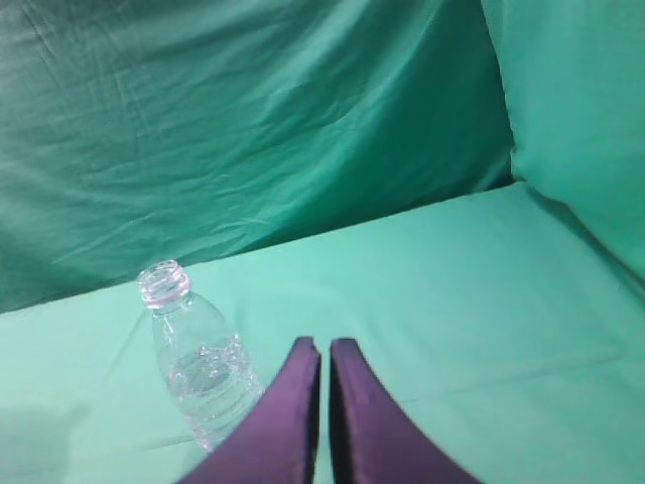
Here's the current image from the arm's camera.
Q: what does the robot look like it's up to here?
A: Probably reaching for a plastic bottle
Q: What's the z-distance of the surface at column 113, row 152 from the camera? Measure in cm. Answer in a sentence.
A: The range from the camera to the surface at column 113, row 152 is 70.8 centimetres.
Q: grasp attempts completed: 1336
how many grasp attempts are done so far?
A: 1336 grasp attempts have been completed.
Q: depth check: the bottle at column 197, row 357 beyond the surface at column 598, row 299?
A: no
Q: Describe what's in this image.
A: A clear, uncapped plastic bottle stands on a green cloth-covered surface with green fabric behind it, and dark gripper fingers show at the bottom edge.
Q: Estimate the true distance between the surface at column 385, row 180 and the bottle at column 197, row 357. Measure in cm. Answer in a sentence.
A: The surface at column 385, row 180 and the bottle at column 197, row 357 are 44.5 centimetres apart.
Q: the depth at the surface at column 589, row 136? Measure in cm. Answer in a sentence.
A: The surface at column 589, row 136 has a depth from the camera of 43.1 centimetres.
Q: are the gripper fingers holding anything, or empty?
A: They look empty
